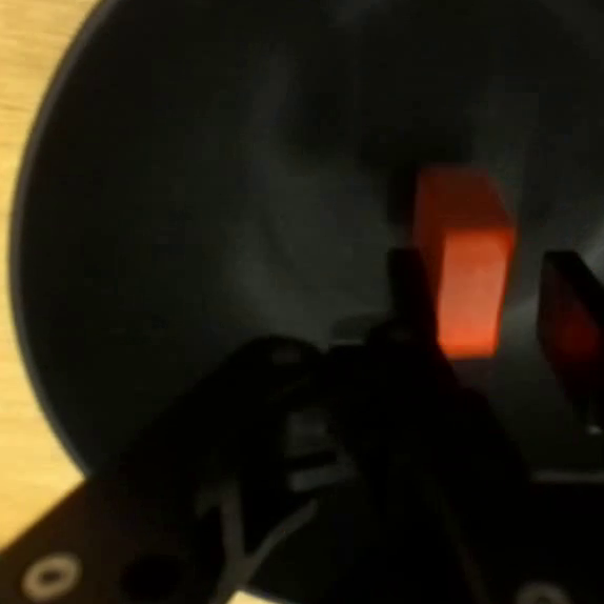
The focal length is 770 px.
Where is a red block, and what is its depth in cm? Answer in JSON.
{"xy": [470, 277], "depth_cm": 15.8}
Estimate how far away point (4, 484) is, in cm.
23.7
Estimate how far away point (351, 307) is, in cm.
20.9
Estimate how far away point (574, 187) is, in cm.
19.7
